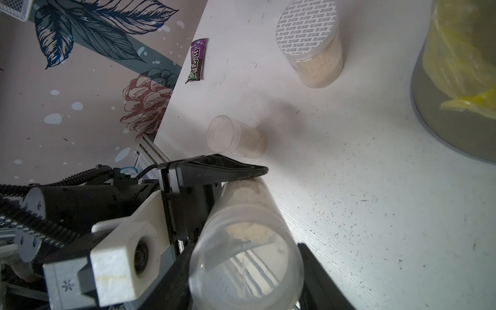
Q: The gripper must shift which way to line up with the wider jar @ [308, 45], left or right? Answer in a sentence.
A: To bring the tool in line with the wider jar @ [308, 45], nudge it right.
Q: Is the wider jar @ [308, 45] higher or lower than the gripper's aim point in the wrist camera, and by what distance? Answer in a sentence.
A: To bring the jaws onto the wider jar @ [308, 45] vertically in the wrist view, the gripper should travel 10.4 centimetres up.
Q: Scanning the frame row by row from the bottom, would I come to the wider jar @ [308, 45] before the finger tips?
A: No.
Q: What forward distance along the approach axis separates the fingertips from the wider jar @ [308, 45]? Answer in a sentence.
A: In the pointing direction, the distance still to close between the jaws and the wider jar @ [308, 45] is 20.8 centimetres.
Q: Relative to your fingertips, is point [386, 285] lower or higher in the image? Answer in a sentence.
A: In the image, point [386, 285] appears lower than the fingertips.
